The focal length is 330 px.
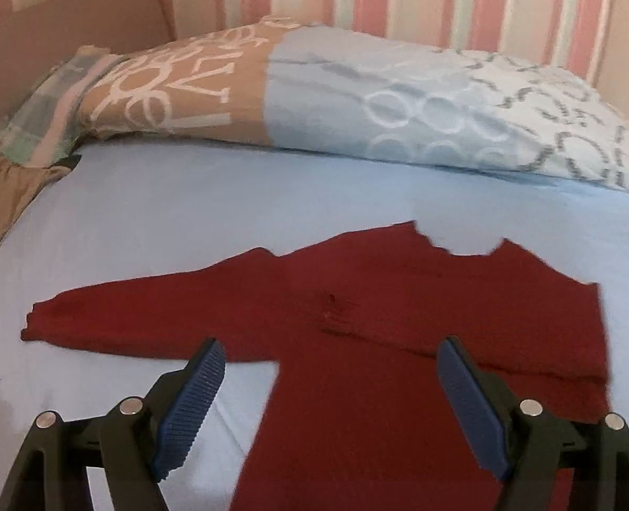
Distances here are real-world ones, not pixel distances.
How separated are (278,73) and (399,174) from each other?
319mm

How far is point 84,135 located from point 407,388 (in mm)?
1009

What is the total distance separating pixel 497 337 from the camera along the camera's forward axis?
31.9 centimetres

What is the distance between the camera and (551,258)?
0.413 meters

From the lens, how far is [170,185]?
1.839 ft

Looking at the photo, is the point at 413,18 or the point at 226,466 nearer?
the point at 226,466

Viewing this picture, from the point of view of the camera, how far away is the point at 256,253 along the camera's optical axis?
401 millimetres

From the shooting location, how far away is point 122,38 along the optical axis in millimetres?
1003

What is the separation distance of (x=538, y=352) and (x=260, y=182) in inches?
19.52

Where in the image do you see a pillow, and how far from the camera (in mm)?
(327,104), 563 mm

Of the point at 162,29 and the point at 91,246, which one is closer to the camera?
the point at 91,246

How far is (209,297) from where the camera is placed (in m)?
0.371

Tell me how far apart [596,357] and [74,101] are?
1.259 metres

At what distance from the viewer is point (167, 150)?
0.662 m

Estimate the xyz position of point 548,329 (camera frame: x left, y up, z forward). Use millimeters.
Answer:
(-285, -90, 318)

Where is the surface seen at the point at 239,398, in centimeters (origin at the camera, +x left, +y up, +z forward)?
(7.4, -14.0, 29.4)

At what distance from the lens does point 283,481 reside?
0.742 ft

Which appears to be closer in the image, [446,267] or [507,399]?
[507,399]
